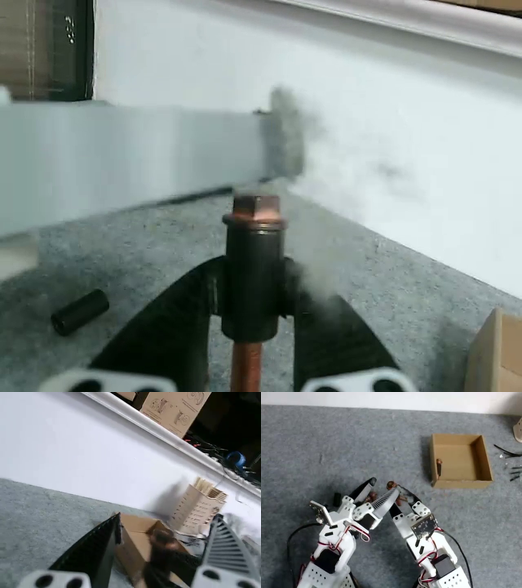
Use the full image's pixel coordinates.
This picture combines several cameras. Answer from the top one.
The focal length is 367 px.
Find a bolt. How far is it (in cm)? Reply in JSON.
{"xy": [257, 208], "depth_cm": 10.5}
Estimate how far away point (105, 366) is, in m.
0.073
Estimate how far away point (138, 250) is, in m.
0.339
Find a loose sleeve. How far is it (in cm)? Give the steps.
Location: (80, 310)
Endpoints: (73, 301), (86, 322)
Span in pixels = √((86 - 73)² + (322 - 301)²) = 25 px
Real span ≈ 1.7 cm
Depth = focal length × real span / span in pixels = 367 × 1.7 / 25 = 25.0 cm
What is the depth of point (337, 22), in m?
0.437
